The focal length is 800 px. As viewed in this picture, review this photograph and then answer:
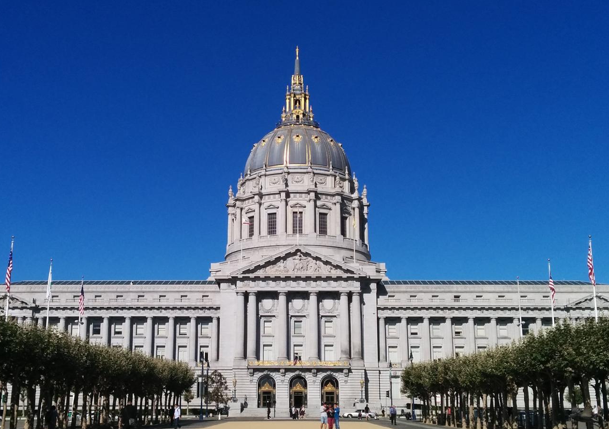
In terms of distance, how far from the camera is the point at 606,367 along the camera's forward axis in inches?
1741

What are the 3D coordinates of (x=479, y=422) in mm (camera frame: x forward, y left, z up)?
(71688, -15566, -18508)

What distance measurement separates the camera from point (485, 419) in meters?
74.3

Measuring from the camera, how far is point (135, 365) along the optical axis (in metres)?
71.3

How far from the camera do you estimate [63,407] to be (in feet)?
208

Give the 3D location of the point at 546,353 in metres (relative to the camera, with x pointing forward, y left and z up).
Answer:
(52.13, -15.59, -8.96)

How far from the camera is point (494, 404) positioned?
70289mm

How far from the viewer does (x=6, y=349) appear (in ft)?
149

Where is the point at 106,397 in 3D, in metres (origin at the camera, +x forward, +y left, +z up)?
(69.60, 17.46, -16.14)

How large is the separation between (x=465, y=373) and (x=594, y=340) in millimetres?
24289

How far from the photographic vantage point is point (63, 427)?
61376 mm

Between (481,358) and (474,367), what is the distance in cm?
98

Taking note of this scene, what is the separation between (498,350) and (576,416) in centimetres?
1392

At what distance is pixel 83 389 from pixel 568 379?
116 feet

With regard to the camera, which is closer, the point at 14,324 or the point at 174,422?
the point at 14,324

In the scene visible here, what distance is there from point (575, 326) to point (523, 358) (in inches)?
165

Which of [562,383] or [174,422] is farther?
[174,422]

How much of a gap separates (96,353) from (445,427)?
119 ft

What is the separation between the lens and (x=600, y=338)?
45.6m

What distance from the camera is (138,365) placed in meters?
72.4
